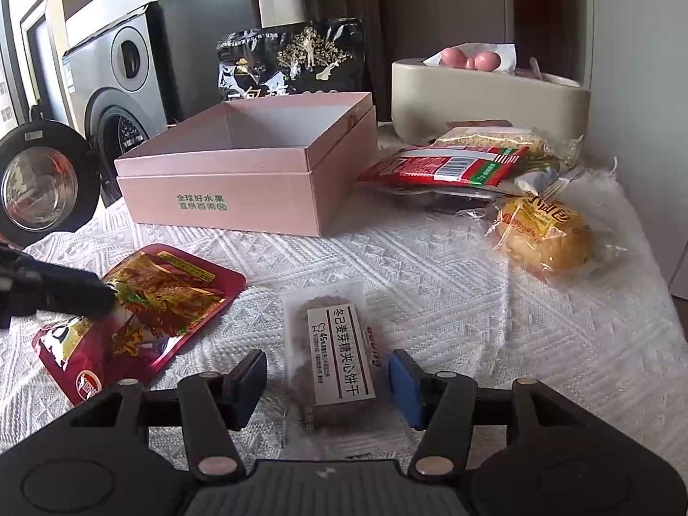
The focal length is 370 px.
> Tell me the width of the white label at (339, 350) in the real world. Answer in inches. Roughly is fine. Answer in JSON.
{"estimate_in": 1}
> Please identify which of the white label at (339, 350) and the washing machine at (46, 177) is nearest the camera. Answer in JSON.
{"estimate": "white label"}
> I'd like the distance from the camera to the pink cardboard box at (276, 163). Answer in inches. Roughly is fine. Answer in JSON.
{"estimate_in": 9}
